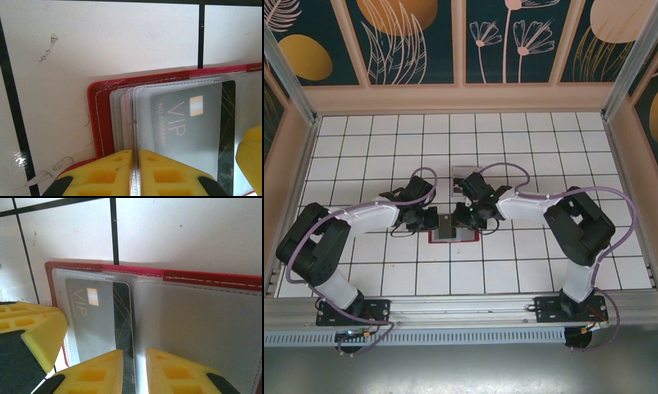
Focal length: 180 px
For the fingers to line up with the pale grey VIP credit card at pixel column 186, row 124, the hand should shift 29 millimetres right.
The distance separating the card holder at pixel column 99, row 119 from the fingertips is 28 millimetres.
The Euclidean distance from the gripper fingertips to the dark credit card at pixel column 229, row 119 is 65 millimetres.
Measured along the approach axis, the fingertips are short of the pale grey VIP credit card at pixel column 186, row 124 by 13 millimetres.
